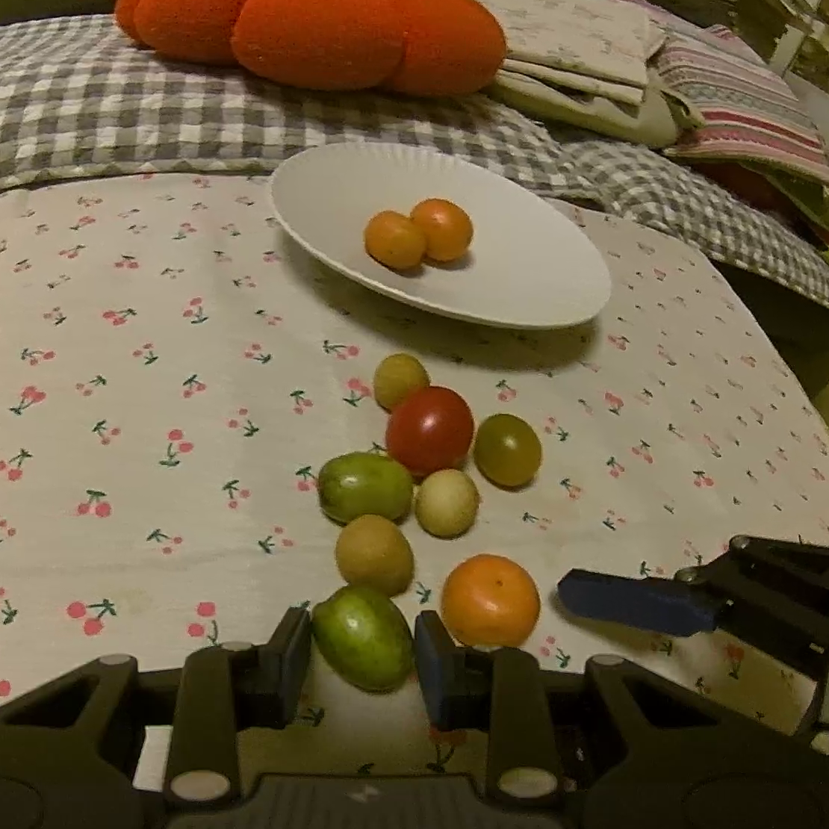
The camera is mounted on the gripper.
Question: In the image, should the green fruit at (362, 637) move up or down to reach the white plate at (520, 287)?
Answer: up

Question: the spot where the pale fruit at (446, 501) is: what camera-relative move (left/right, up/down, forward/back) gets the red tomato at (429, 430) there? Round it.
Answer: 1 centimetre right, then 3 centimetres down, then 1 centimetre back

Question: Taking the white plate at (520, 287) as the reference point, is the orange cushion at (325, 33) to the right or to the left in the picture?
Answer: left

Question: From the green fruit at (362, 637), is the olive-green fruit at (508, 449) down or up in the frame?
Answer: up

Question: To bring the white plate at (520, 287) over to the orange cushion at (325, 33), does the robot need to move it down or up in the image?
Answer: up

